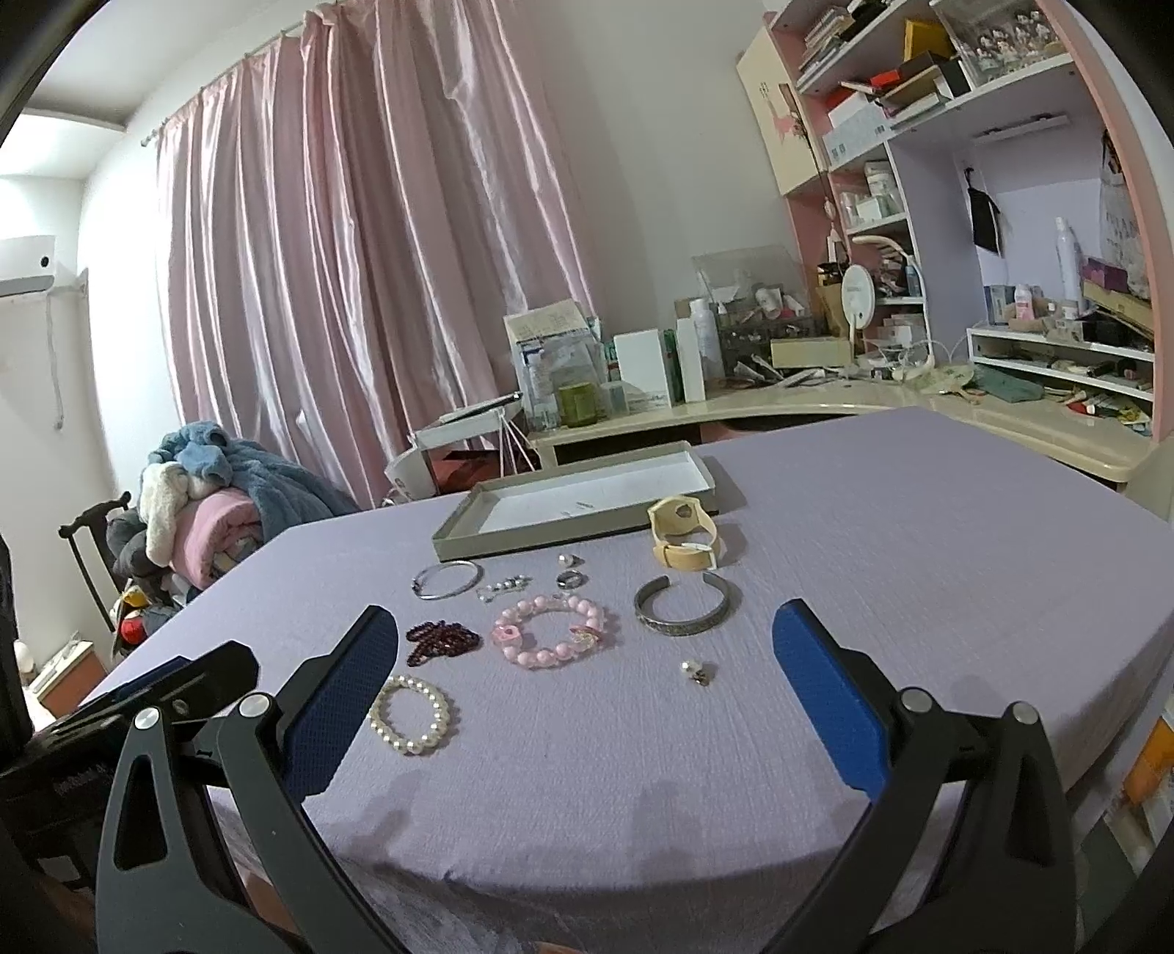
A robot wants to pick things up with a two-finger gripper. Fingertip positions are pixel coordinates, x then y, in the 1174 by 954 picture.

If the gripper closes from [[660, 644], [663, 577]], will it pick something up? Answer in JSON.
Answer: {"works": true}

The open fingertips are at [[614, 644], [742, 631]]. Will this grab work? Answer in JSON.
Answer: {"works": false, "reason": "slips"}

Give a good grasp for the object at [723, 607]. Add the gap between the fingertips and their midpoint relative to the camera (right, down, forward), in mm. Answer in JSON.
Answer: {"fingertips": [[621, 615], [745, 594]], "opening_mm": 89, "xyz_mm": [68, 89, 303]}

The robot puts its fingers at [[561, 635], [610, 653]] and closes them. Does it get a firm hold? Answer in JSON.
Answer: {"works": true}

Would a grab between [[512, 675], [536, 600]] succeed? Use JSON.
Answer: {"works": true}

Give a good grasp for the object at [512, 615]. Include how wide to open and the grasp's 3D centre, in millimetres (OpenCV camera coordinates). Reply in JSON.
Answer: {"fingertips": [[489, 648], [608, 611]], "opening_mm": 90, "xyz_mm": [-27, 108, 309]}

